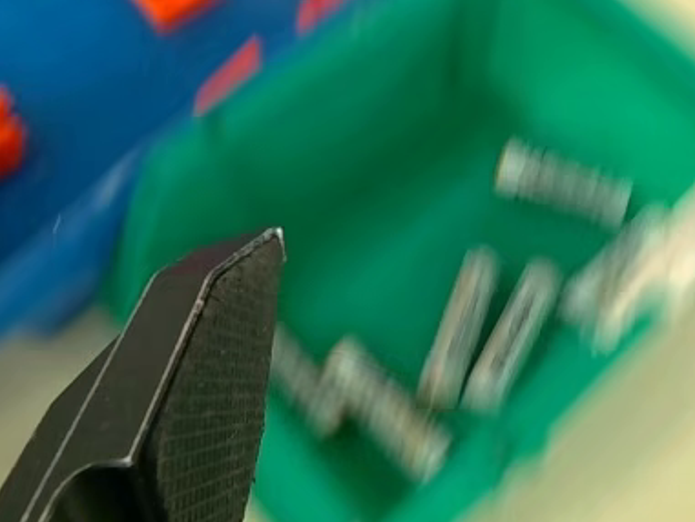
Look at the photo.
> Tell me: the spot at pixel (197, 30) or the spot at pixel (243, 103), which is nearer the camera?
Of the spot at pixel (197, 30) and the spot at pixel (243, 103), the lower depth value goes to the spot at pixel (243, 103).
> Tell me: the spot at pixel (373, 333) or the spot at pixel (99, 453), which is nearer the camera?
Of the spot at pixel (373, 333) and the spot at pixel (99, 453), the lower depth value goes to the spot at pixel (99, 453).
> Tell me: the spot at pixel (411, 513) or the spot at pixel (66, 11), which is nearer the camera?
Of the spot at pixel (411, 513) and the spot at pixel (66, 11), the lower depth value goes to the spot at pixel (411, 513).
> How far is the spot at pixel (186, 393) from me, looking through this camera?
Looking through the camera, the spot at pixel (186, 393) is about 2.7 inches away.
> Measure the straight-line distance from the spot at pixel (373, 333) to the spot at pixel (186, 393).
A straight line from the spot at pixel (373, 333) to the spot at pixel (186, 393) would be 6.7 inches long.
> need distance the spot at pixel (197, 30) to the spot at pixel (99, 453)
Measured point to point, the spot at pixel (197, 30) and the spot at pixel (99, 453) are 10.2 inches apart.
